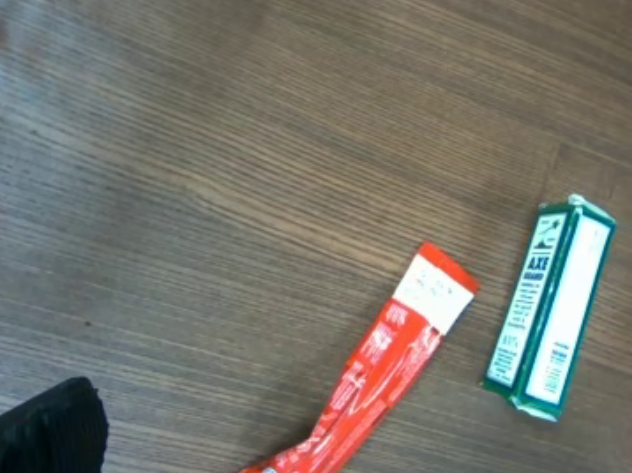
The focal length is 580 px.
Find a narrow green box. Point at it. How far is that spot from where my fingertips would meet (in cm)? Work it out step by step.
Where the fingertips would meet: pixel (385, 409), depth ≈ 9.5 cm
Narrow green box: pixel (534, 362), depth ≈ 25.3 cm
Forward = object depth - fingertip depth = 25.3 - 9.5 = 15.8 cm
Right of the fingertips ≈ 6.4 cm
Down from the fingertips ≈ 3.5 cm
Distance = √(forward² + right² + down²) = √(15.8² + 6.4² + 3.5²) = 17.4 cm
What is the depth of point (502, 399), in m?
0.280
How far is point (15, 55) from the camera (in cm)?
23.9
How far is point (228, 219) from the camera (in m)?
0.255
